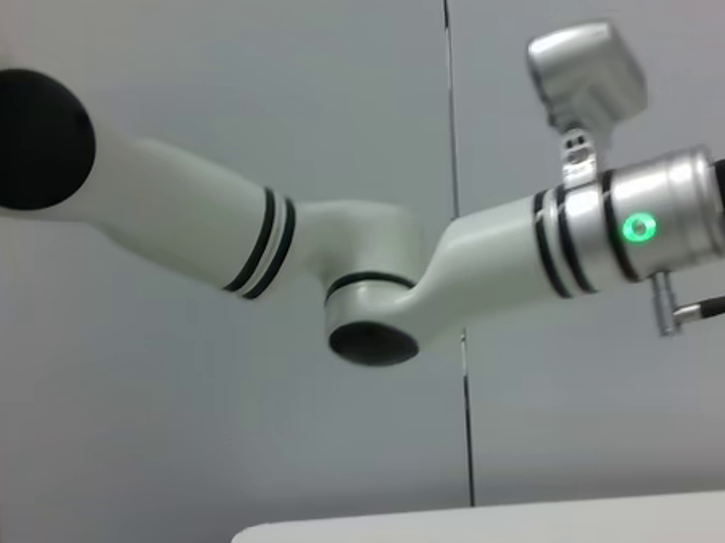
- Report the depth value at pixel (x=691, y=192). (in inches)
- Depth: 17.8in.
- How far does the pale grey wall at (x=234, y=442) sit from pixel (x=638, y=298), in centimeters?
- It comes to 36.3cm.
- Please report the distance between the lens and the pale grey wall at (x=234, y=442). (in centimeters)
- Maybe 82.4cm.
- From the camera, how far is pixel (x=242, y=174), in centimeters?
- About 79.1cm from the camera.
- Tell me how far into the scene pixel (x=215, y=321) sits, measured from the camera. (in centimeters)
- Roughly 81.0cm.
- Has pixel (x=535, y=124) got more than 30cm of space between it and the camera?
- Yep
